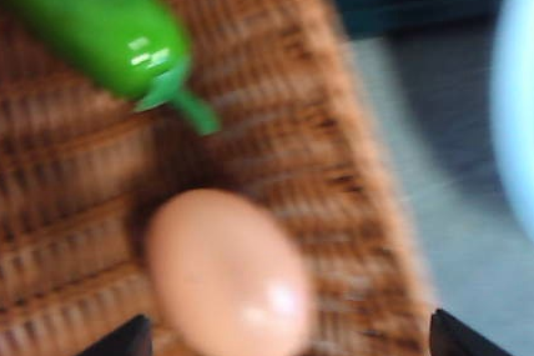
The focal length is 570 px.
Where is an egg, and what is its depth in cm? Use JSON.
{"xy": [228, 272], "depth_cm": 17.2}
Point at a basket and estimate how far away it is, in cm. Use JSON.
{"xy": [56, 173], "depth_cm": 18.2}
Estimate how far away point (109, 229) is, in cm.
18.8
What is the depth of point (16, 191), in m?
0.174
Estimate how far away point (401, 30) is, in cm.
27.6
